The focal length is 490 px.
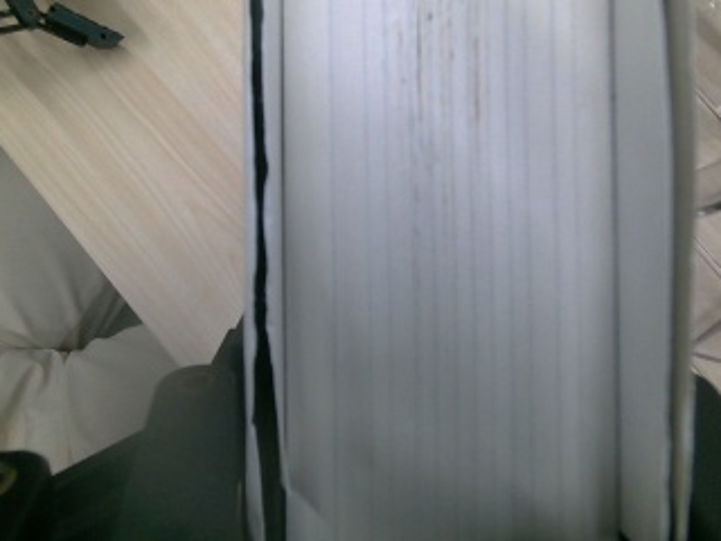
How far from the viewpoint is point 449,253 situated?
2.51 inches

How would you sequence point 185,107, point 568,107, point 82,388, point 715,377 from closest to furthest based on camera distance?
point 568,107
point 715,377
point 185,107
point 82,388

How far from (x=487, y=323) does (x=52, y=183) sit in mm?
334

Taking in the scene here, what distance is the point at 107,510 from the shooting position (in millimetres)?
60

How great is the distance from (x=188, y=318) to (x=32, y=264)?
19.8 centimetres

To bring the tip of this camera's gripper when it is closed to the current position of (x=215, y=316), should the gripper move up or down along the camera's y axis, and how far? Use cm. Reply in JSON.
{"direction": "down", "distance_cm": 2.2}

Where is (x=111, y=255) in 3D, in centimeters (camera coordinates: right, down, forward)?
(-15.7, -0.9, 30.7)

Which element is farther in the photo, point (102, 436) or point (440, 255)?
point (102, 436)

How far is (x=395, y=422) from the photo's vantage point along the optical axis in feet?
0.216

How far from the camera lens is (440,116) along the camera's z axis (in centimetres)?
6.3

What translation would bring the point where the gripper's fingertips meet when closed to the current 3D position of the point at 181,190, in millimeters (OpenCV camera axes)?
(-119, -56, 191)

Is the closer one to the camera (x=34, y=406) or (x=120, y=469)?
(x=120, y=469)

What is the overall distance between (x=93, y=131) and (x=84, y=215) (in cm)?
5.4

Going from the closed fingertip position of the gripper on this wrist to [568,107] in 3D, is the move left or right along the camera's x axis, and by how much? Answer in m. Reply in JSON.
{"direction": "right", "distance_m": 0.018}

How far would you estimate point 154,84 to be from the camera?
0.307 meters

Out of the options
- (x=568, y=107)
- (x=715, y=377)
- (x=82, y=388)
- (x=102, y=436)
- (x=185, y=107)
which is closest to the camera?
(x=568, y=107)

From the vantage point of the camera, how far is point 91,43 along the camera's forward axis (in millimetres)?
296

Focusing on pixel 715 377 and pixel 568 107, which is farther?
pixel 715 377

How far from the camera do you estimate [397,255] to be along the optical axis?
0.212ft

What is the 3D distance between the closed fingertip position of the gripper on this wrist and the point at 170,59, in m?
0.271

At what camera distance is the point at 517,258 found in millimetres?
63

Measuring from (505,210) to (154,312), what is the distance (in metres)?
0.283

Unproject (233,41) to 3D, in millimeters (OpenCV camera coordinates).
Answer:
(-79, -142, 301)

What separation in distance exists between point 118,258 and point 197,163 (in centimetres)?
7.8

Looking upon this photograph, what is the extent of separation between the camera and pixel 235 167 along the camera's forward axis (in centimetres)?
30.0

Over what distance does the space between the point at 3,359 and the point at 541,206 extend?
1.512 ft

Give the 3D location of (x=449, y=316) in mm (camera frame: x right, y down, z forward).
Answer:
(12, 6, 64)
